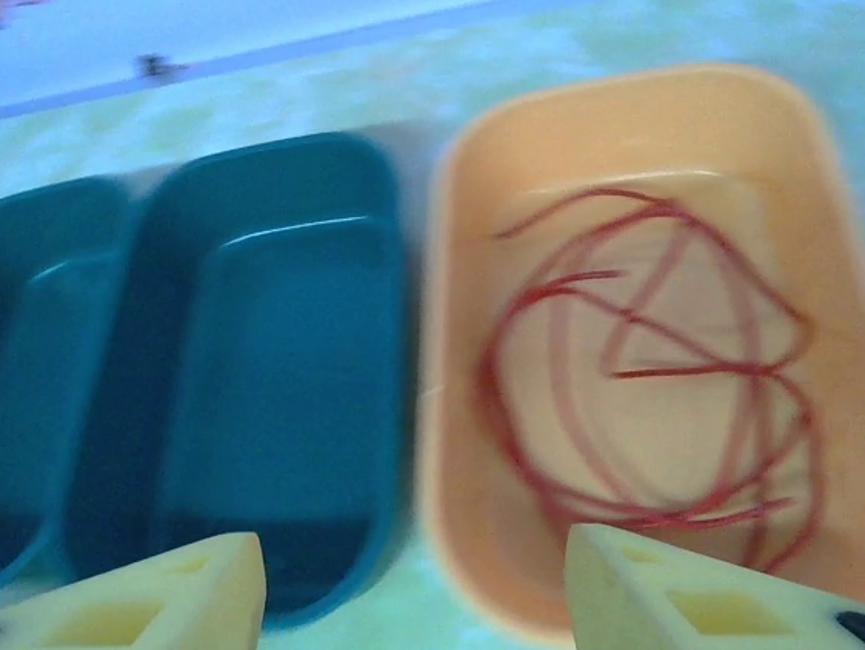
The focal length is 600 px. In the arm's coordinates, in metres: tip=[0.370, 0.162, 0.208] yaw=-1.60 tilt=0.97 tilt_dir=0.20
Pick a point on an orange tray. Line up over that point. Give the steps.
Orange tray: at (447, 416)
Spot straight below the gripper: (537, 607)
Offset right in the picture ≈ -0.028 m
Offset up in the picture ≈ 0.072 m
Picture right, in the arm's axes = (cos(yaw), sin(yaw)) = (cos(-1.60), sin(-1.60)) = (-0.029, -1.000)
Picture up, in the arm's axes = (-sin(yaw), cos(yaw)) = (1.000, -0.029)
Move = offset right × picture right + offset up × picture up = -0.028 × (-0.029, -1.000) + 0.072 × (1.000, -0.029) = (0.073, 0.026) m
New position = tip + move = (0.370, 0.162) + (0.073, 0.026) = (0.443, 0.188) m
Length of the move = √(0.073² + 0.026²) = 0.077 m
Lined up before the move (within 0.02 m)? 0.077 ≥ 0.02, so no
